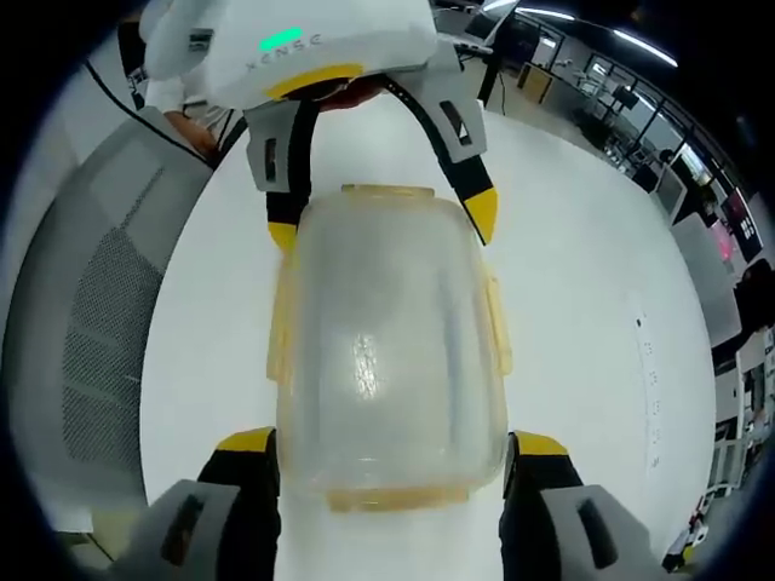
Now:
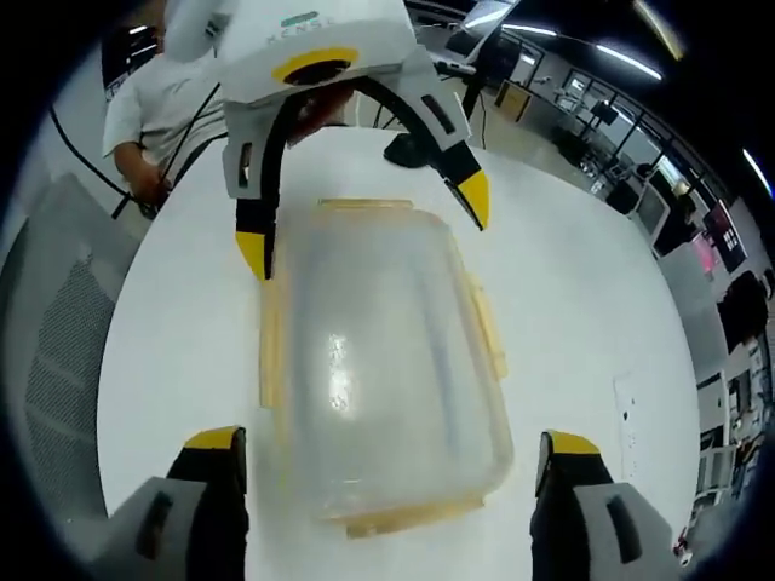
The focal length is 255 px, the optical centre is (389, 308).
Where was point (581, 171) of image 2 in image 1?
[605, 154]
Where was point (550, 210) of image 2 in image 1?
[561, 162]
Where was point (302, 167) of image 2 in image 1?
[357, 118]
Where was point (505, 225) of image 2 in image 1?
[521, 165]
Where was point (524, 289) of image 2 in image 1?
[538, 205]
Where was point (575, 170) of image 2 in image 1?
[598, 152]
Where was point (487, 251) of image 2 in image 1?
[507, 177]
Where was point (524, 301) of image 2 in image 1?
[539, 212]
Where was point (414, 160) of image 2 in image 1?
hidden
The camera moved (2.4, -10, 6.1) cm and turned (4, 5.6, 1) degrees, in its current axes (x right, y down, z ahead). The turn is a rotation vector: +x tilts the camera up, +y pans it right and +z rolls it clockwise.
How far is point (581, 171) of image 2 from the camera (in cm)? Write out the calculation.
Match in image 1: (605, 154)
Lens distortion: too large to triangulate
Depth by eye ≈ 248.7 cm
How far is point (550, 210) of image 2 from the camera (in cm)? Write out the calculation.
Match in image 1: (561, 162)
Lens distortion: too large to triangulate
Depth by eye ≈ 34.5 cm
